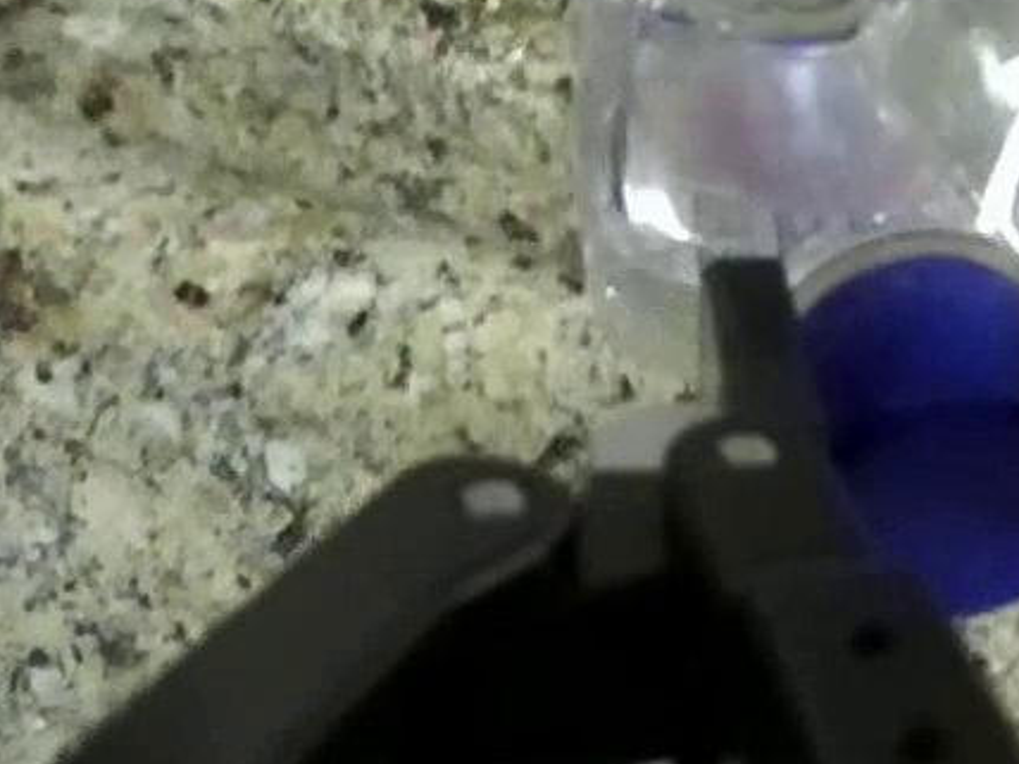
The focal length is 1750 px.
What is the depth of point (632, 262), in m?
0.200
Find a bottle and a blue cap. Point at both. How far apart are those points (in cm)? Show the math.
Bottle: pixel (865, 29), depth ≈ 18.8 cm
Blue cap: pixel (939, 358), depth ≈ 16.1 cm
Gap in the image plane ≈ 3.3 cm
Depth gap = 18.8 − 16.1 = 2.7 cm
Straight-line distance = √(gap in the image plane² + depth gap²) = √(3.3² + 2.7²) = 4.3 cm
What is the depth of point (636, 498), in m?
0.131
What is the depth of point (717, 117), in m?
0.190
